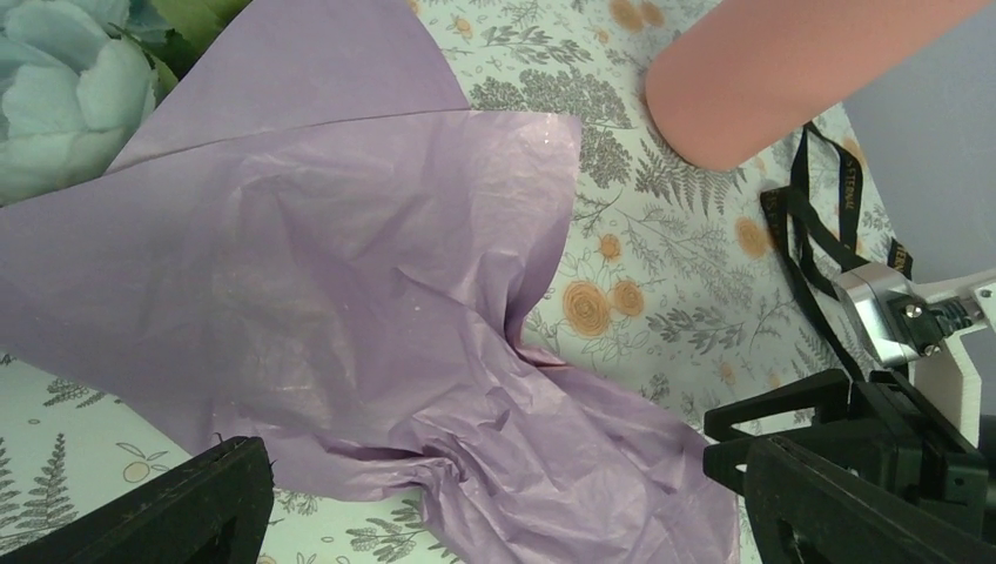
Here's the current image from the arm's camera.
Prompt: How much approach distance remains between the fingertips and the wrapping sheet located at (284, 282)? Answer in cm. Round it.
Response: 9 cm

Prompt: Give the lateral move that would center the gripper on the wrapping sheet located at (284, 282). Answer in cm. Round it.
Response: Left: 8 cm

